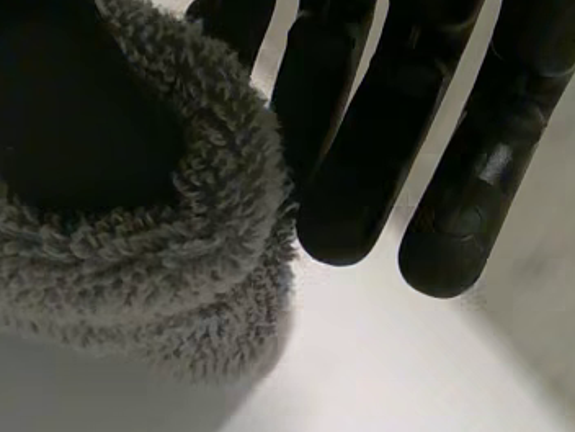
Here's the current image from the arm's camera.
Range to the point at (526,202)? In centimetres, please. About 61.8 cm
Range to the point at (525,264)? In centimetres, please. About 61.8 cm
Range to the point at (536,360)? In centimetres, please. About 61.2 cm
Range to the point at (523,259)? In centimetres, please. About 61.9 cm
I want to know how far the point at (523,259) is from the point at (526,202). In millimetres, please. About 54 mm
